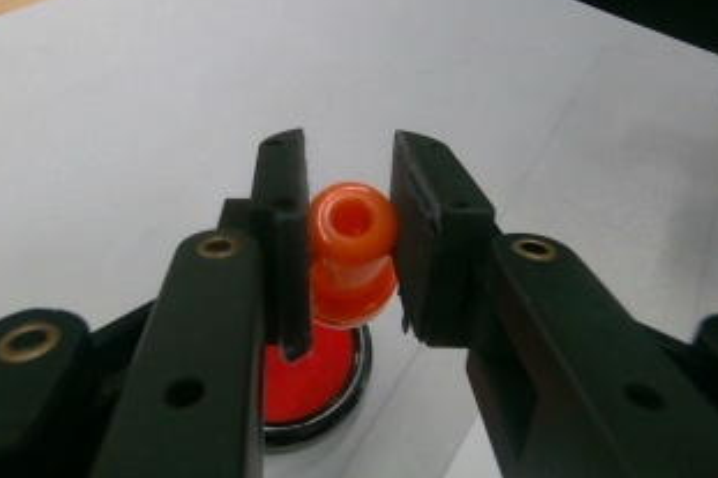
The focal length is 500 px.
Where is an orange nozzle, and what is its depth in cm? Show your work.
Location: (352, 215)
Edge pixels: (353, 183), (353, 326)
Size in the image = 326 - 183 = 143 px
True size ~ 3.1 cm
Depth = focal length * true size / size in the image = 500 * 3.1 / 143 = 10.8 cm
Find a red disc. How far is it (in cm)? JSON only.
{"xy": [308, 382], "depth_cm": 16.5}
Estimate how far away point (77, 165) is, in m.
0.225
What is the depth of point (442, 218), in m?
0.076
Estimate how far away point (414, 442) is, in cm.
16.9
